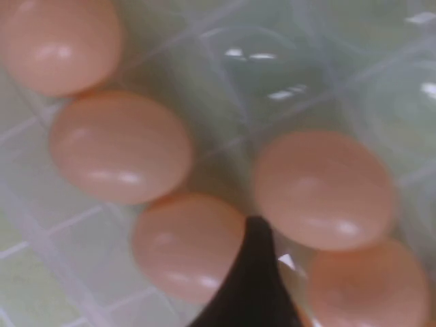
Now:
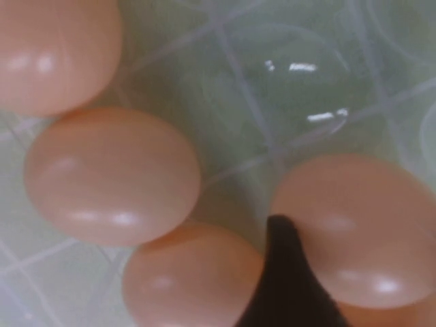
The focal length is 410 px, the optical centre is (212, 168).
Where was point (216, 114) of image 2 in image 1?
[204, 98]
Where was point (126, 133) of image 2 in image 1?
[130, 106]
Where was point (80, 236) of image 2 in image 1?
[93, 192]
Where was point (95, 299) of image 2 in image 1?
[103, 268]
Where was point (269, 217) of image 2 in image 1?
on the gripper
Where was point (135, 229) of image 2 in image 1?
[138, 186]
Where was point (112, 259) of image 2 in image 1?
[118, 230]
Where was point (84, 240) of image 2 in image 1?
[97, 197]
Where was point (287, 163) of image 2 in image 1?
[266, 138]
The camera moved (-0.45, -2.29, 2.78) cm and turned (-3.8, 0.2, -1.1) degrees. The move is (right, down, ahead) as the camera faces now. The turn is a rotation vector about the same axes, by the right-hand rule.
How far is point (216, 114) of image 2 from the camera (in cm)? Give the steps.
Same point in image 1: (204, 98)
Lens distortion: small
Without the rotation = (204, 98) rotated by (3.8, -0.2, 1.1) degrees = (204, 69)
Shift in y = 69 - 114 = -45 px
Pixels from centre = 69 - 168 = -99 px
Depth = (focal length * move down - pixels from centre * move ahead) / shift = (410 * (-2.29) - (-99) * 2.78) / (-45) = (-938.9 - (-275.22)) / (-45) = -663.68 / (-45) = 14.7 cm
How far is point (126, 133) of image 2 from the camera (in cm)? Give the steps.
Same point in image 1: (130, 106)
Lens distortion: small
Without the rotation = (130, 106) rotated by (3.8, -0.2, 1.1) degrees = (129, 76)
Shift in y = 76 - 133 = -57 px
Pixels from centre = 76 - 168 = -92 px
Depth = (focal length * move down - pixels from centre * move ahead) / shift = (410 * (-2.29) - (-92) * 2.78) / (-57) = (-938.9 - (-255.76)) / (-57) = -683.14 / (-57) = 12.0 cm
